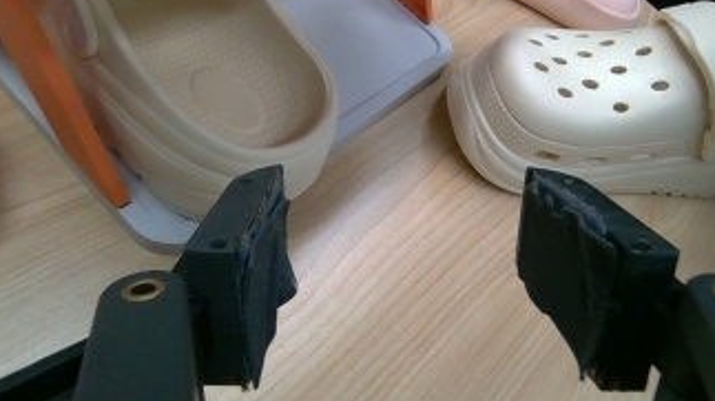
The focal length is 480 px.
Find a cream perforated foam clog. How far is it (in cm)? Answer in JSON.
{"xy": [627, 109], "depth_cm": 26.5}
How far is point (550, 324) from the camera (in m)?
0.258
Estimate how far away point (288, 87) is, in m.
0.218
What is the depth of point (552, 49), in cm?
27.5
